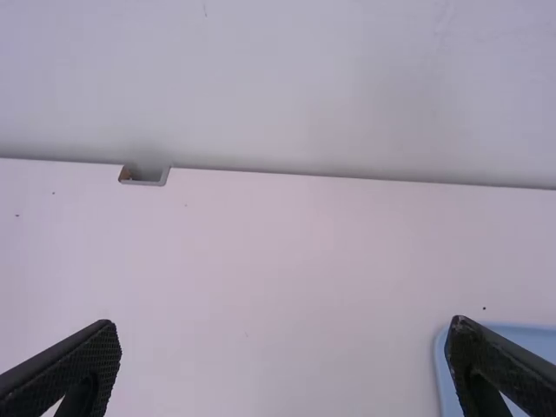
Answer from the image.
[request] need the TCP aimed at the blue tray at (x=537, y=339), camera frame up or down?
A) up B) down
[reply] B
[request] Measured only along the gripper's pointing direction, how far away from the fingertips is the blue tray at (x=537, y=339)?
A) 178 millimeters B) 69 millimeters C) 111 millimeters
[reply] A
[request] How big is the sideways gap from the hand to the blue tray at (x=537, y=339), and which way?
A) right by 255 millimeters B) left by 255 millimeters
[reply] A
